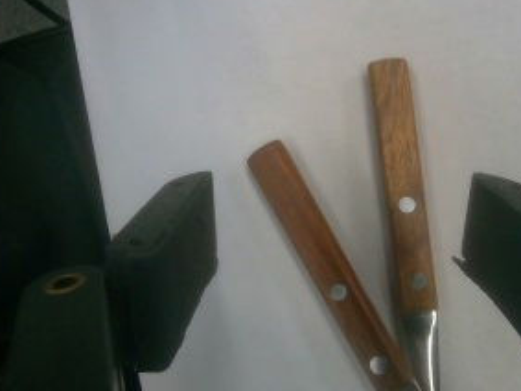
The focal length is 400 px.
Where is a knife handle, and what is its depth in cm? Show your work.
Pixel: (273, 166)
Edge pixels: (316, 279), (346, 262)
Apparent span = sqrt((346 - 316)^2 + (279 - 262)^2) = 34 px
Actual span: about 1.3 cm
Depth = focal length * actual span / apparent span = 400 * 1.3 / 34 = 15.3 cm
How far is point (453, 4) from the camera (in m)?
0.18
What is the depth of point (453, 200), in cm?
15.6
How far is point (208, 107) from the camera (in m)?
0.17
